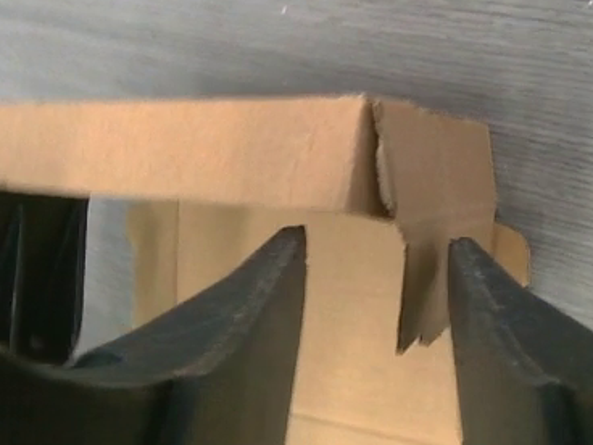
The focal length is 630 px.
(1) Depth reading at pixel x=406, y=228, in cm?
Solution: 13.3
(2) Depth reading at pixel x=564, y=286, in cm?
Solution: 18.6
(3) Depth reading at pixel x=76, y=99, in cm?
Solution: 29.1
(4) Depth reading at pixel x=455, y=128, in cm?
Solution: 16.3
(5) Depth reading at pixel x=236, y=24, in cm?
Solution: 23.7
